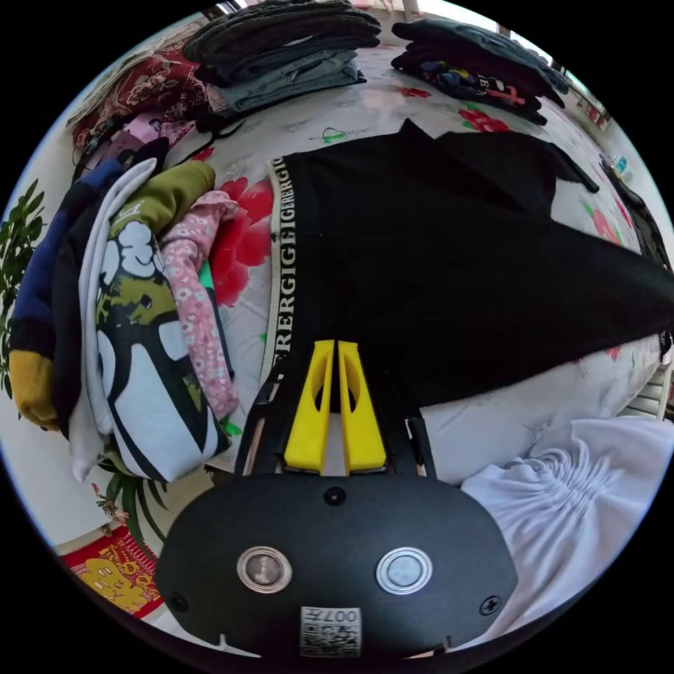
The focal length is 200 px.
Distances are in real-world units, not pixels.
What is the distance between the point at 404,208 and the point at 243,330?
0.210 meters

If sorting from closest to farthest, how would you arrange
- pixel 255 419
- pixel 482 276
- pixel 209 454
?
pixel 255 419, pixel 209 454, pixel 482 276

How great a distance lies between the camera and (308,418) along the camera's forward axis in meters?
0.074

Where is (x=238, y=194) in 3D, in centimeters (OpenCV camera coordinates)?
(-13.9, -20.1, 20.4)

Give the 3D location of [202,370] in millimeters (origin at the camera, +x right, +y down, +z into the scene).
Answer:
(-131, 27, 161)

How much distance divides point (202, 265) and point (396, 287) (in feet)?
0.715

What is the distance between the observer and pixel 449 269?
0.161 meters

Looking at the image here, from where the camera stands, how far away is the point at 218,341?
0.175 meters

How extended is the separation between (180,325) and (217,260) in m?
0.108

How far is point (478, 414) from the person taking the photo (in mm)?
155

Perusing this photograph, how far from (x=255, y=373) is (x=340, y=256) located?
0.145 meters

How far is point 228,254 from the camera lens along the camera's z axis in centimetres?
20.2

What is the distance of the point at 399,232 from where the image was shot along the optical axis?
0.170 metres

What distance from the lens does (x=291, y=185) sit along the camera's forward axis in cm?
18.1

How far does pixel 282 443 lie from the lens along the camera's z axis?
0.211ft

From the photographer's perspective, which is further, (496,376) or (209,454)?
(496,376)

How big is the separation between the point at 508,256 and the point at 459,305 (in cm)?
8.7

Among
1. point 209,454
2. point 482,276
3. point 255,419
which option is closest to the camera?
point 255,419

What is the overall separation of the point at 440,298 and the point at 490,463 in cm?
18.3

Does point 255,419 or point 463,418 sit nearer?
point 255,419

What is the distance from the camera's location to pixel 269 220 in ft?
0.641

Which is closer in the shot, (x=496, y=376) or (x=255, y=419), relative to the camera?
(x=255, y=419)

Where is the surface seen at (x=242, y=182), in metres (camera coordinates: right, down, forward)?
(-0.138, -0.227, 0.205)
